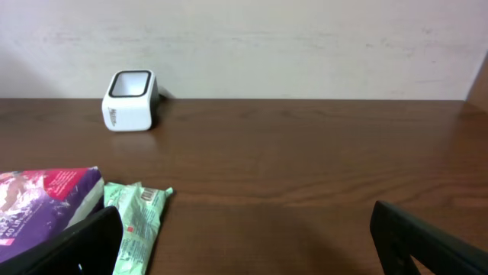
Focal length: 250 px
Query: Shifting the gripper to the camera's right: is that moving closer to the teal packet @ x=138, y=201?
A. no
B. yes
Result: A
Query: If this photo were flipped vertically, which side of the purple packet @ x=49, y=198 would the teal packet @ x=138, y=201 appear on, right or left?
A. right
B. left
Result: A
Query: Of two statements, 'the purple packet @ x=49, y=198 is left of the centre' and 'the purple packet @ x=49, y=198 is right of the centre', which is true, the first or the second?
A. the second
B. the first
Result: B
